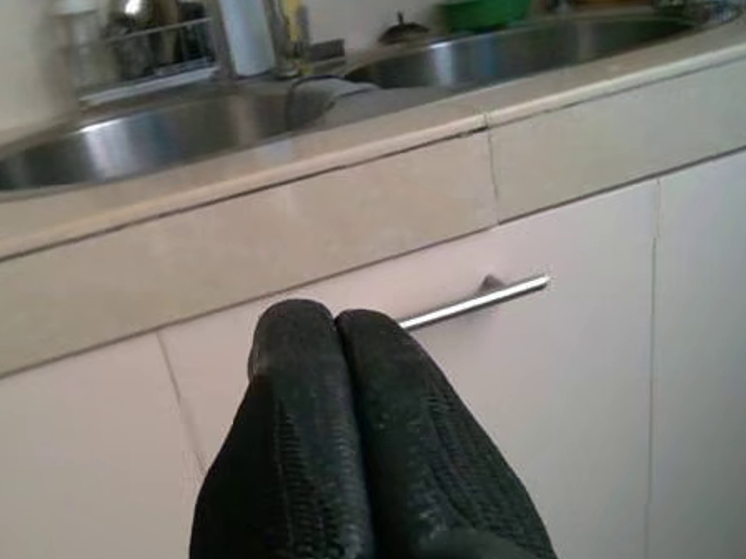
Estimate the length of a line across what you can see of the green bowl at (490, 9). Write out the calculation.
Physical size ≈ 12.7 cm
Edges: (437, 20), (531, 1)
Size in pixels = √((531 - 437)² + (20 - 1)²) = 96 px
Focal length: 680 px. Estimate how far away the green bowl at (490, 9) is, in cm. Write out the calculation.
Depth = focal length × physical size / size in pixels = 680 × 12.7 / 96 = 90.0 cm
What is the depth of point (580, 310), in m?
0.524
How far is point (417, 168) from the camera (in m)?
0.433
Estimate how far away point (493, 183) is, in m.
0.457
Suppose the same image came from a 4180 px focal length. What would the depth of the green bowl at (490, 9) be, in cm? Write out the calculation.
Depth = focal length × physical size / size in pixels = 4180 × 12.7 / 96 = 553.0 cm
